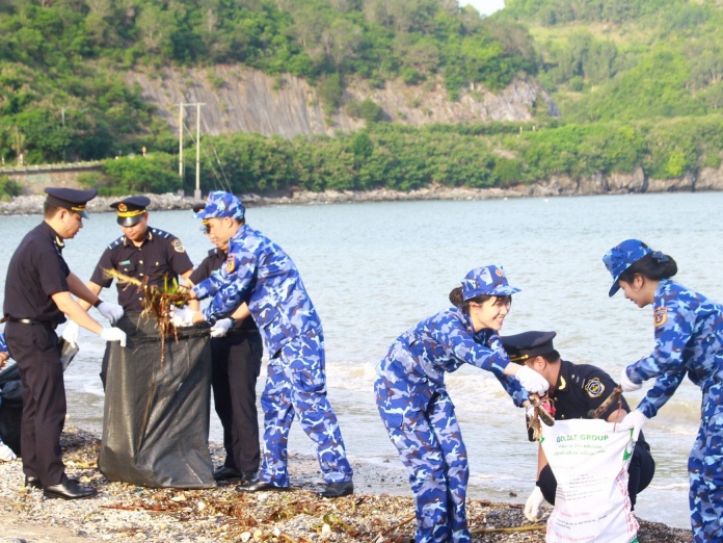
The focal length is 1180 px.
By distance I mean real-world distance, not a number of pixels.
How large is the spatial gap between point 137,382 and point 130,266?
1.07 m

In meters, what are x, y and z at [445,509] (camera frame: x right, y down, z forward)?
(0.40, 1.12, 5.58)

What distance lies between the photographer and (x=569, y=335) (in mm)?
18254

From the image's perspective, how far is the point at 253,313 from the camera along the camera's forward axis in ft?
23.1

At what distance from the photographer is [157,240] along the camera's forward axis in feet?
25.8

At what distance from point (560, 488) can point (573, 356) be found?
1100cm

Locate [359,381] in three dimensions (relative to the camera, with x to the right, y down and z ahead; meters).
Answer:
(-0.02, 1.30, 13.97)

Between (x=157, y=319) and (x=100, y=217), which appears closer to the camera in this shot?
(x=157, y=319)

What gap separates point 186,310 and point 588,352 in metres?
10.6

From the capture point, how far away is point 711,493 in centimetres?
553

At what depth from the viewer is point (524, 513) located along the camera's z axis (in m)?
6.53

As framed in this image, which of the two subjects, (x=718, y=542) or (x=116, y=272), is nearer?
(x=718, y=542)

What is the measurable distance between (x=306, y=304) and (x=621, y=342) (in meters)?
11.0

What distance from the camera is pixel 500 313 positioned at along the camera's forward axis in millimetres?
5315

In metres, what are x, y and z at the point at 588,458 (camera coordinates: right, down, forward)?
(1.05, 0.86, 5.42)

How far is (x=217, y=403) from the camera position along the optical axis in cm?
751

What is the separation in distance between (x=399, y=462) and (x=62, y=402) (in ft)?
9.66

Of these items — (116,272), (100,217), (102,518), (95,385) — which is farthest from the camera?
(100,217)

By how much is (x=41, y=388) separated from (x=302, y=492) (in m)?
1.68

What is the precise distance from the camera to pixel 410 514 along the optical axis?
6568 mm

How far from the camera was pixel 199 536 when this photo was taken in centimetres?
613

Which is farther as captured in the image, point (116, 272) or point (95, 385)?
point (95, 385)

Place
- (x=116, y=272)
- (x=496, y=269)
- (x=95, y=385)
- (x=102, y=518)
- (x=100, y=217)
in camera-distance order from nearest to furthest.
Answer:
(x=496, y=269)
(x=102, y=518)
(x=116, y=272)
(x=95, y=385)
(x=100, y=217)
